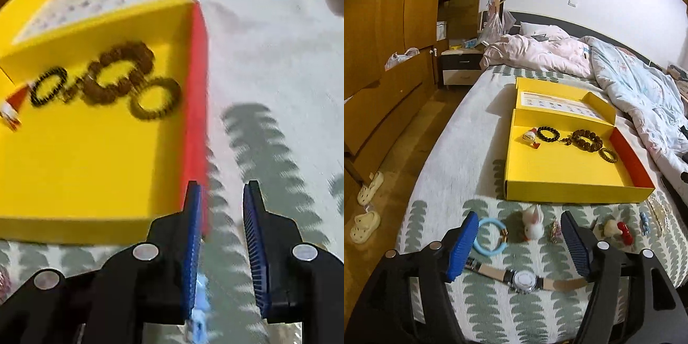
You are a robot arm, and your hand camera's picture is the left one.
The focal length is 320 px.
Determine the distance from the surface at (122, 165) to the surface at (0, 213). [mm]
168 millimetres

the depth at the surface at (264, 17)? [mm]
347 millimetres

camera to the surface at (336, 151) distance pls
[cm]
25.3 centimetres

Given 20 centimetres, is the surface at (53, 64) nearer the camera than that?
No

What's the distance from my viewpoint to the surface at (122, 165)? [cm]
30.8 centimetres

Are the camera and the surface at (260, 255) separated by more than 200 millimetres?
No

